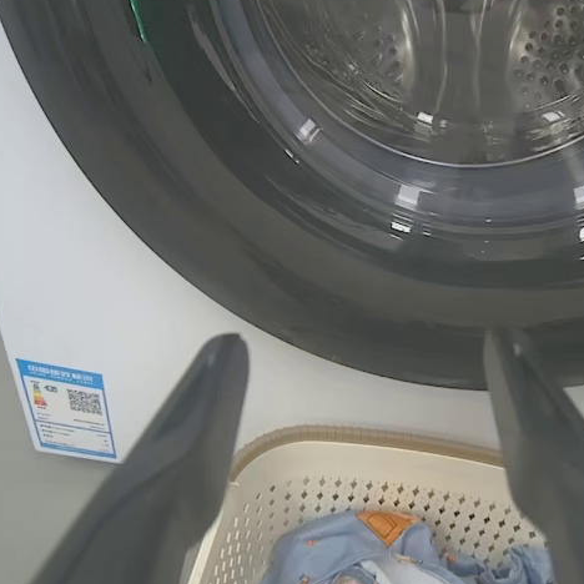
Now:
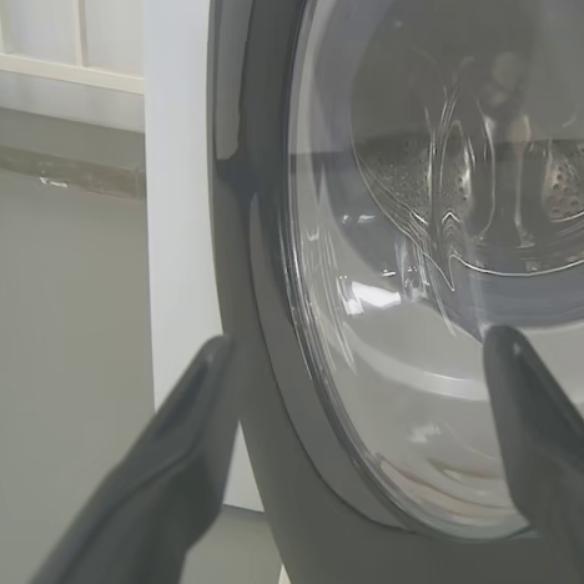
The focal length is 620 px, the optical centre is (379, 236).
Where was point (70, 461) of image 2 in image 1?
out of view
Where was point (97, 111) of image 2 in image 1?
out of view
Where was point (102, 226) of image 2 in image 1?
out of view
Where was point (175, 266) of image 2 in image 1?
[1, 173]
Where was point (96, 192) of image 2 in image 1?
out of view
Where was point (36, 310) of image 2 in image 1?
out of view
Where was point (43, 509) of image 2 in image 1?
out of view
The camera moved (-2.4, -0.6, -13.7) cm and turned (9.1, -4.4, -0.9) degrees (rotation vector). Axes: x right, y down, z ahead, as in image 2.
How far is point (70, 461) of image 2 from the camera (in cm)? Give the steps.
Same point in image 1: out of view, so can't triangulate
Depth ≈ 68.7 cm
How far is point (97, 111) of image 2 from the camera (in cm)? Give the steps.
Same point in image 1: out of view, so can't triangulate
Depth ≈ 136.0 cm
